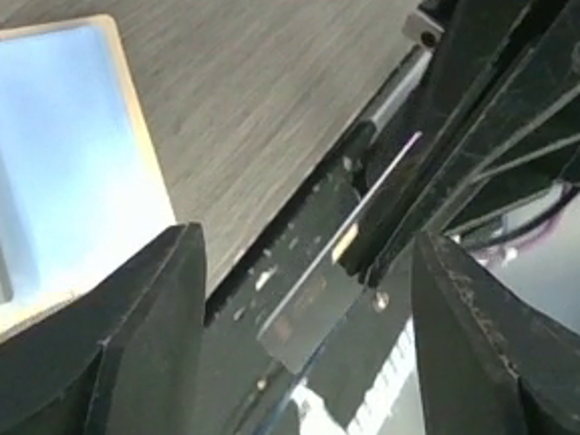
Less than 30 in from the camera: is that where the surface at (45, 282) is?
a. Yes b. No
a.

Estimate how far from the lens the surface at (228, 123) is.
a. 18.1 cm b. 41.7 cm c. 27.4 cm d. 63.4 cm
b.

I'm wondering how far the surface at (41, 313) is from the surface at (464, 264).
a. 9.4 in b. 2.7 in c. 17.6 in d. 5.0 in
a.

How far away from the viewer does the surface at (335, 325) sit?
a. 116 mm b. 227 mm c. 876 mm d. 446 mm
d.

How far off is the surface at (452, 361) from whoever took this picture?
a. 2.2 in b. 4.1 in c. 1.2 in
b.

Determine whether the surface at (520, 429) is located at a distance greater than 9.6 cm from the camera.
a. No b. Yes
a.

